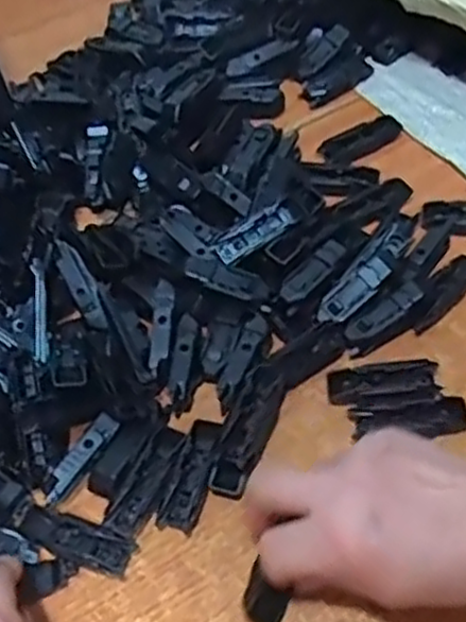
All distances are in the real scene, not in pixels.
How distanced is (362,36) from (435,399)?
1.209 feet

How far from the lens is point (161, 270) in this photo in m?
0.508

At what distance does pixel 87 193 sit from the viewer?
0.572 m

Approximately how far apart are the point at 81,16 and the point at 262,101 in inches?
9.11

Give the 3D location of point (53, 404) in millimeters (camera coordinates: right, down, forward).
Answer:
(-104, 55, 440)

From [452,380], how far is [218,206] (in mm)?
205

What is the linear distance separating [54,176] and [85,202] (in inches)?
1.16

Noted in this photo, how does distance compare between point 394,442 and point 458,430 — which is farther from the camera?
point 458,430

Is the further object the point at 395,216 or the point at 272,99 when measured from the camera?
the point at 272,99

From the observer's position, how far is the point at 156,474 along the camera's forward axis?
43.1 centimetres

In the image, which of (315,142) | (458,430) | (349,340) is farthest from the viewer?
(315,142)

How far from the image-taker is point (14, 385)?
447mm

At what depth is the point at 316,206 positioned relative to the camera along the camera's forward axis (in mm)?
518

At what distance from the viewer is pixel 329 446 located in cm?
43.4

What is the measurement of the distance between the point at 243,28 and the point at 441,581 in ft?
1.683

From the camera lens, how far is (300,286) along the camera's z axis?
1.588 feet

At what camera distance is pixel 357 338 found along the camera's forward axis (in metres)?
0.471

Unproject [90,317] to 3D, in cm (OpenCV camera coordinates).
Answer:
(-9.3, 0.5, 49.9)

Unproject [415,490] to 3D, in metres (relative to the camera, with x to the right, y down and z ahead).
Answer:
(0.079, 0.078, 0.320)

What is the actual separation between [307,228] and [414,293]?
3.47 inches

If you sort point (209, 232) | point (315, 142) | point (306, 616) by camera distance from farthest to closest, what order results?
point (315, 142), point (209, 232), point (306, 616)

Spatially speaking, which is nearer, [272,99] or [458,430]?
[458,430]

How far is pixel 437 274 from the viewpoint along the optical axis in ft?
1.623
